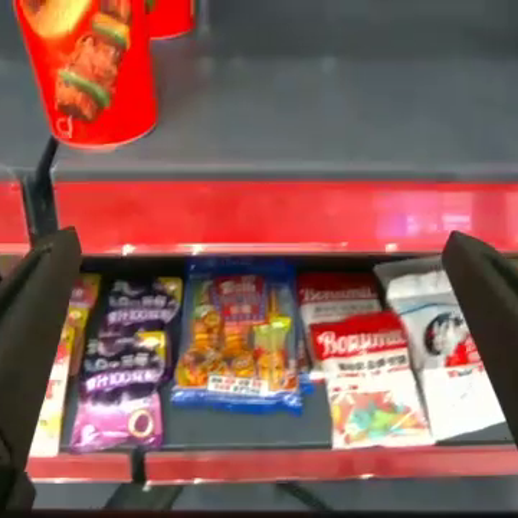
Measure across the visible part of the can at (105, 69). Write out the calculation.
True span ≈ 6.1 cm
Opposite edges: (36, 77), (151, 65)
Span in the image = √((151 - 36)² + (77 - 65)²) = 116 px
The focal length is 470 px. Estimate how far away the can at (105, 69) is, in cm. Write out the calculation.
Depth = focal length × true span / span in the image = 470 × 6.1 / 116 = 24.7 cm
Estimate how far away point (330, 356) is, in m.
0.607
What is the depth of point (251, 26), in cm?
39.1
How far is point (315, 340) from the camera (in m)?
0.623
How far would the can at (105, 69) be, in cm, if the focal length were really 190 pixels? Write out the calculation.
Depth = focal length × true span / span in the image = 190 × 6.1 / 116 = 10.0 cm
